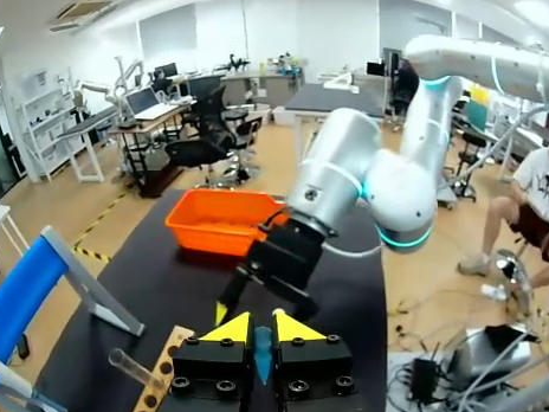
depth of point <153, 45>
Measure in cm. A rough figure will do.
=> approximately 444cm
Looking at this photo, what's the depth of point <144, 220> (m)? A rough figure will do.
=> approximately 0.71m
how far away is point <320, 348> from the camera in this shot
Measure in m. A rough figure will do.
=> approximately 0.08m
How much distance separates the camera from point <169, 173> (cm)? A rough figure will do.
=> approximately 251cm
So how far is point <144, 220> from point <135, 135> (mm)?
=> approximately 1436mm
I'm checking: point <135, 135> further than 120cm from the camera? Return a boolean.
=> true
